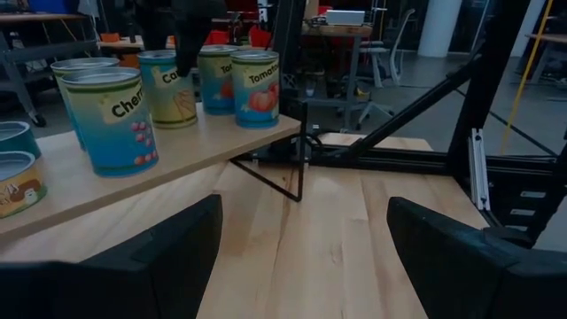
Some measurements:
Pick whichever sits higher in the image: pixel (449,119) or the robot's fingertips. Pixel (449,119)
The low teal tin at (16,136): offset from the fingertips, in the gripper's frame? 299 millimetres to the left, 21 millimetres down and 197 millimetres forward
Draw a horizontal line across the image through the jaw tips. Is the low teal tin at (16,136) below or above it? Above
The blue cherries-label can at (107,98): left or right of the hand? Left
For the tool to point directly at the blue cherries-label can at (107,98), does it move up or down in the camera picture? Up
